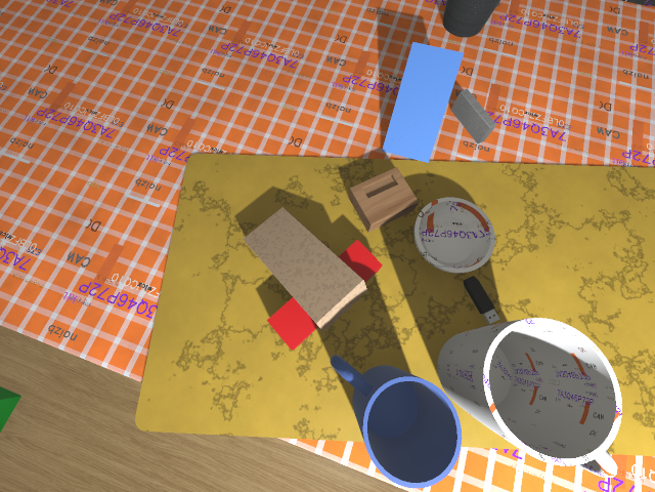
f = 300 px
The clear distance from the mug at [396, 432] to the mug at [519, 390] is 1.8 cm.
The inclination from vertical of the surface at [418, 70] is 59 degrees.
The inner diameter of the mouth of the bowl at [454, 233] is 7.6 cm.
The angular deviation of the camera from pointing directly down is 17 degrees.
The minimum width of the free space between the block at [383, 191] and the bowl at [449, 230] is 0.8 cm.
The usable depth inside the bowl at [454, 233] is 1.8 cm.
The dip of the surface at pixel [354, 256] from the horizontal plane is 0 degrees.
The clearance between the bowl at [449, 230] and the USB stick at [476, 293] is 1.0 cm.
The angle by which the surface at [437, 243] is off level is 0 degrees.
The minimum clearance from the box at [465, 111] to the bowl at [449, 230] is 9.8 cm.
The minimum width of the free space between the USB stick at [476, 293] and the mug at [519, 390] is 1.1 cm.
